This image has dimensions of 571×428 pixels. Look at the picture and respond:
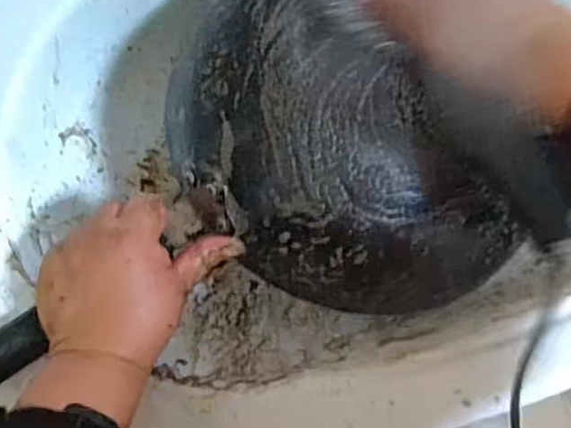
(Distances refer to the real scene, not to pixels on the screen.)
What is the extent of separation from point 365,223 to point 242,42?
5.46 inches

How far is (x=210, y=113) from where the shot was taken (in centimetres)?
41.4

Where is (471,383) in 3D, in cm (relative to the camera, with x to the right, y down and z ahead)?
(12.3, 11.3, 42.3)

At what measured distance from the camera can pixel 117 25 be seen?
51.9 cm

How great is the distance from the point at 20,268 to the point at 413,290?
27.5 centimetres

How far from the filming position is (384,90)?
407mm

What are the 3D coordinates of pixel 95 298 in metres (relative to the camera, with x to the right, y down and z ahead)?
(-0.115, 0.051, 0.384)

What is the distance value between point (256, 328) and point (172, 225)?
0.388 ft

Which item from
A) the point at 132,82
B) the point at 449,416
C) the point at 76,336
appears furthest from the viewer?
the point at 132,82

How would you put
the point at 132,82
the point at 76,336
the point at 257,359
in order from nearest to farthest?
the point at 76,336 < the point at 257,359 < the point at 132,82

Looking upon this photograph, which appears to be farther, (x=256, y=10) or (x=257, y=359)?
(x=257, y=359)

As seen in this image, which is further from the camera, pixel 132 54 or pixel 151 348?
pixel 132 54

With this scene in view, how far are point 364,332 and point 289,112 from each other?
0.586 feet

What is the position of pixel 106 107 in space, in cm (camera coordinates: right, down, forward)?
(-15.1, -8.8, 54.8)

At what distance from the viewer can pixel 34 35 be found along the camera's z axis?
482 millimetres

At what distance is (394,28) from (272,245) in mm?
152

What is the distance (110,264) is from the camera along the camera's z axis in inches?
15.26

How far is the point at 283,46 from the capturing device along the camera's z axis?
0.410 meters

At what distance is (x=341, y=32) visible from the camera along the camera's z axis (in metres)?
0.411

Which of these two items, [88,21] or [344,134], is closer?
[344,134]

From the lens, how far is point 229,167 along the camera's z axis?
41.0 centimetres

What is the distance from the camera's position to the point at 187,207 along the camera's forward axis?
44.1cm

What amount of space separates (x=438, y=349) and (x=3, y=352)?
0.294 meters
